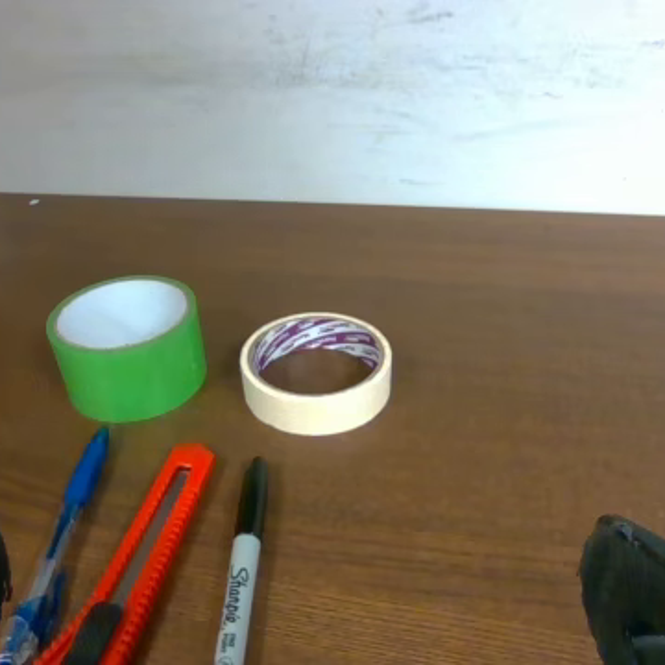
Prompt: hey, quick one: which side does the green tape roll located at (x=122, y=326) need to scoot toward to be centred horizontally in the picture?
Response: Right

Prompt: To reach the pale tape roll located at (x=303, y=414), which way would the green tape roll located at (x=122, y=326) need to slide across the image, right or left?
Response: Right

